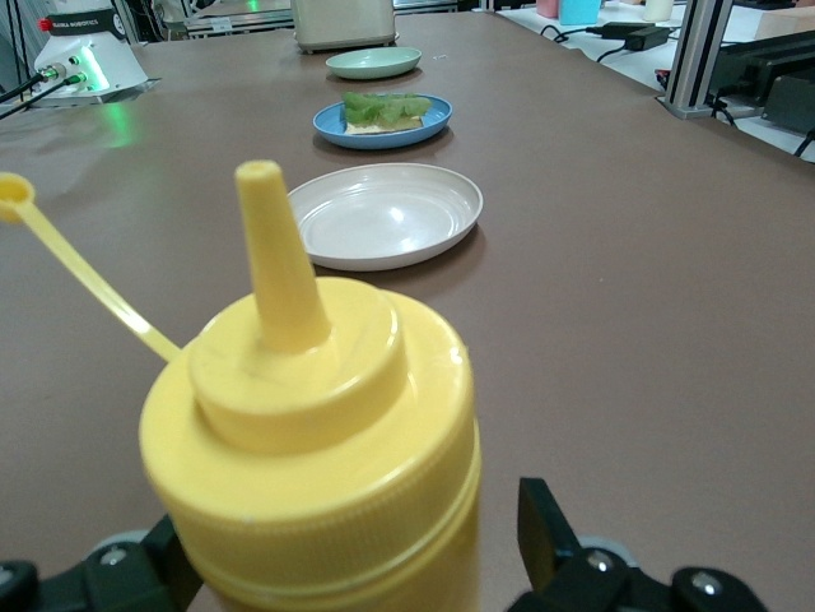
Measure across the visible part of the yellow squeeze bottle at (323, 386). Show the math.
Physical span: about 6.8 cm
Edge pixels: (154, 386), (471, 386)
Apparent span = 471 - 154 = 317 px
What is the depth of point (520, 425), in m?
0.280
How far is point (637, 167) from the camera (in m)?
0.550
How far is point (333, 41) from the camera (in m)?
1.231
